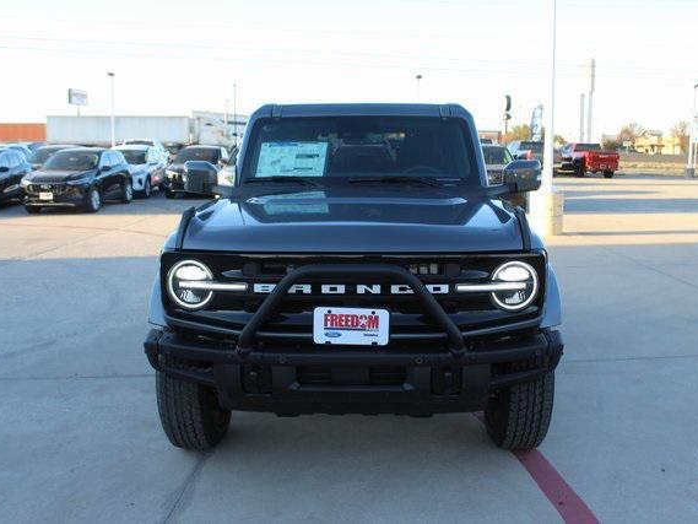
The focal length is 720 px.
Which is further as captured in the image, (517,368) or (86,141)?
(86,141)

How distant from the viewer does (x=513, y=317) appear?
328 centimetres

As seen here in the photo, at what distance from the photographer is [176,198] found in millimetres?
22340

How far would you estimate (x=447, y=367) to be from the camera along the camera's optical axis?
10.3ft

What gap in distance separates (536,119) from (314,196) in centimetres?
2469

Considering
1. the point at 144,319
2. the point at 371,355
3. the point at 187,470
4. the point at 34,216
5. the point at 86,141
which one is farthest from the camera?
the point at 86,141

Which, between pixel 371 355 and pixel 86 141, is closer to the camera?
pixel 371 355

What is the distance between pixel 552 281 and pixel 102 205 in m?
17.5

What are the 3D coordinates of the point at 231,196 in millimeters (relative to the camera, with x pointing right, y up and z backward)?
(-724, 400, -4438)

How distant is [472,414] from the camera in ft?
14.9

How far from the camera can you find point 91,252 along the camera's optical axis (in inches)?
436

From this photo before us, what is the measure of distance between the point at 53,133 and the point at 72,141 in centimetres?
164

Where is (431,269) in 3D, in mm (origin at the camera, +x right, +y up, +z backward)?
(369, -33, -3217)

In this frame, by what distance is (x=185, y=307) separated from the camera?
334 centimetres

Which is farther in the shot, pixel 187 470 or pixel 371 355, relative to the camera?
pixel 187 470

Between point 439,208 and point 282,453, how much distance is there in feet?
5.24

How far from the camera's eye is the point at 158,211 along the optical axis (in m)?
17.7

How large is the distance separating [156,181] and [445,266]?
2120cm

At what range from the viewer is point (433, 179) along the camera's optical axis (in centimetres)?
454

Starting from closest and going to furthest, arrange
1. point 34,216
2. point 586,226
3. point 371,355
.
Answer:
point 371,355 → point 586,226 → point 34,216

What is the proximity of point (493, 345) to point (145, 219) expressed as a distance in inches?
544

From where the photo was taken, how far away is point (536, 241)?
343 cm

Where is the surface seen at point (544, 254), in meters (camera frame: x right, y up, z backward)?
(0.91, 0.03, -3.33)
